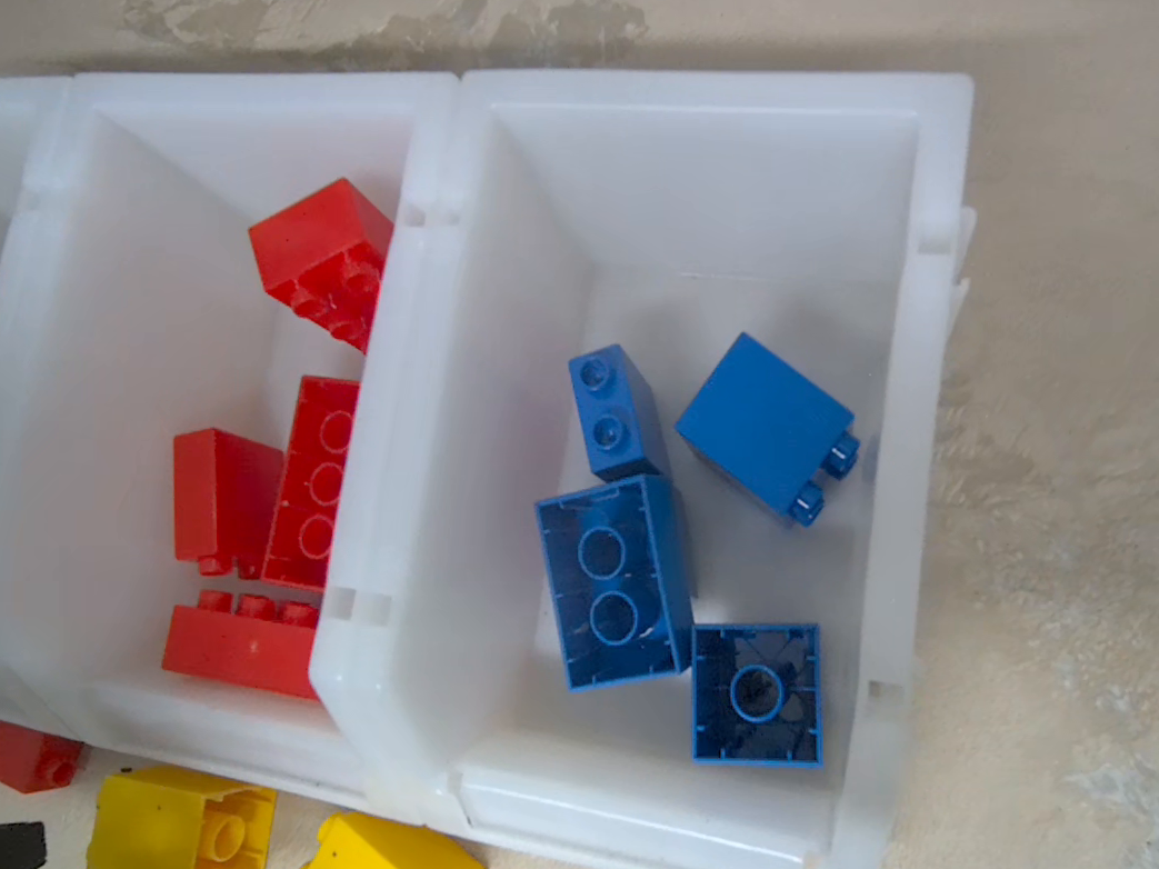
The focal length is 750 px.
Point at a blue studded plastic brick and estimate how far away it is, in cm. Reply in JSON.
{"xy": [613, 548], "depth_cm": 19.9}
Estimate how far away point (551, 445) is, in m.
0.236
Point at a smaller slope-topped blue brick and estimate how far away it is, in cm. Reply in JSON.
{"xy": [761, 422], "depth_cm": 20.3}
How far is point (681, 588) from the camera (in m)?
0.200
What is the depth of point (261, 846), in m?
0.253
